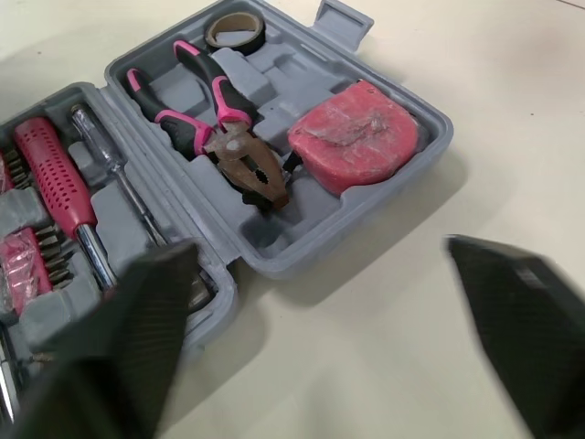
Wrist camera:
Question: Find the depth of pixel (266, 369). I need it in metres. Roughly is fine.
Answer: 0.15 metres

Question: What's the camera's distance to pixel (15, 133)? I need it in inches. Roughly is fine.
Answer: 9 inches

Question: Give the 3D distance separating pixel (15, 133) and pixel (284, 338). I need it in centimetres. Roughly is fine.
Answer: 22 centimetres

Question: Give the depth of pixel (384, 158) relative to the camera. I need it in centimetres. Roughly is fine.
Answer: 17 centimetres

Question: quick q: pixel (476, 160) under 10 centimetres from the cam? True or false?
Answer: False

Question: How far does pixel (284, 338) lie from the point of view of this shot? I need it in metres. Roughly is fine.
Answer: 0.16 metres

